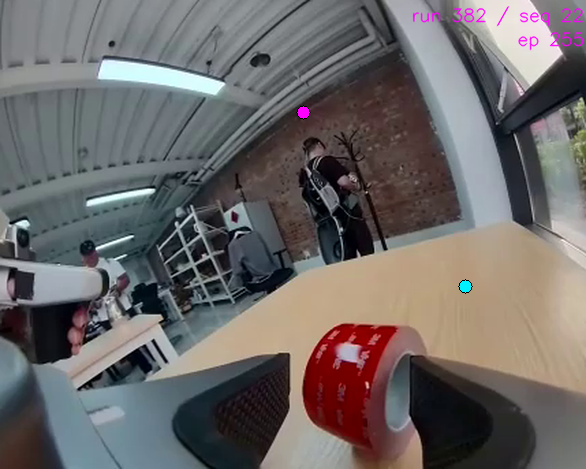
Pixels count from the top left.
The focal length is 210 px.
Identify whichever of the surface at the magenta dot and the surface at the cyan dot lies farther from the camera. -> The surface at the magenta dot.
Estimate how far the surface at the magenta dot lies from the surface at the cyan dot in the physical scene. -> 315.2 centimetres.
